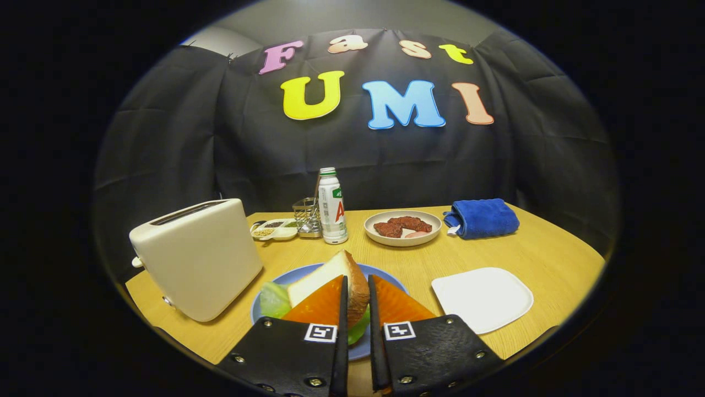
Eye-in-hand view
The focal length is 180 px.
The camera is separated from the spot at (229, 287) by 19.6 centimeters.
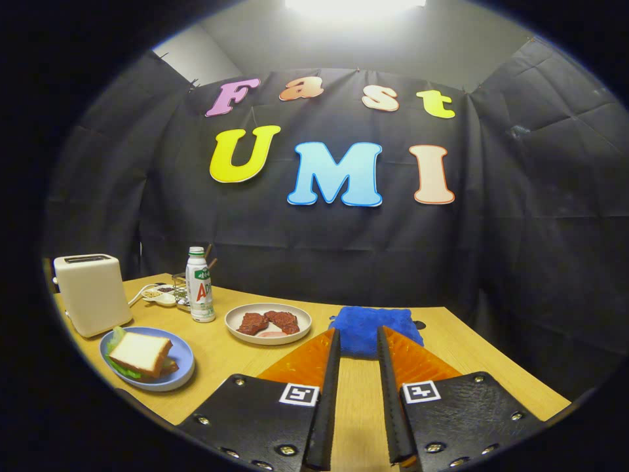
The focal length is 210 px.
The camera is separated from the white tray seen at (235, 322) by 47.1 centimeters.
